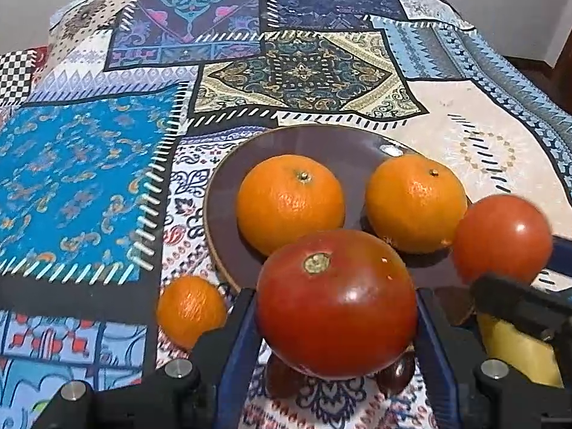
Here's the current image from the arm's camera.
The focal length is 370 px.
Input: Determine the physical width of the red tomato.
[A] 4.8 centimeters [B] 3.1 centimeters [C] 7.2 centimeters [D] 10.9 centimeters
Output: [A] 4.8 centimeters
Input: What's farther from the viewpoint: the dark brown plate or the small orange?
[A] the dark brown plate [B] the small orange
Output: [A] the dark brown plate
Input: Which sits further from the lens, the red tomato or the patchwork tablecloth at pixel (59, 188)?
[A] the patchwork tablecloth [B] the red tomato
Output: [A] the patchwork tablecloth
